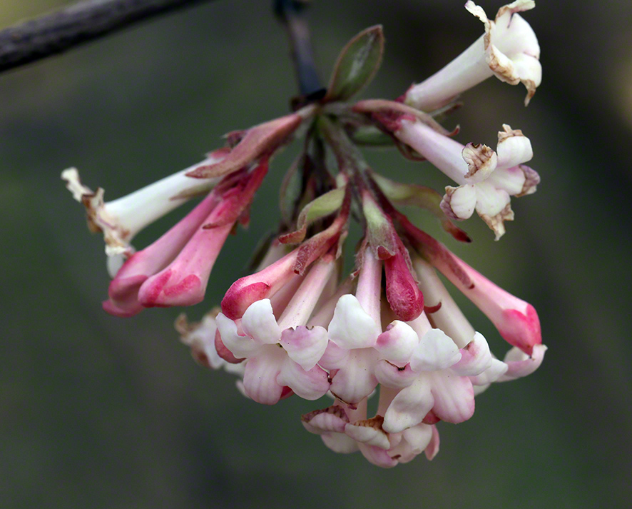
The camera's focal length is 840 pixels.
Going straight from the flower tube at pixel (137,204) to the spot at pixel (100,223) covers 0.004 m.
The straight-line distance between the pink petal at pixel (304,380) and the white petal at pixel (409,406) is 0.008 m.
The image puts the flower tube at pixel (137,204) at a depth of 0.075 m.
Seen from the camera, the spot at pixel (123,217) lies at a depth of 0.074 m.
Relative to the camera, the pink petal at pixel (304,380) sits at a depth of 0.060 m.
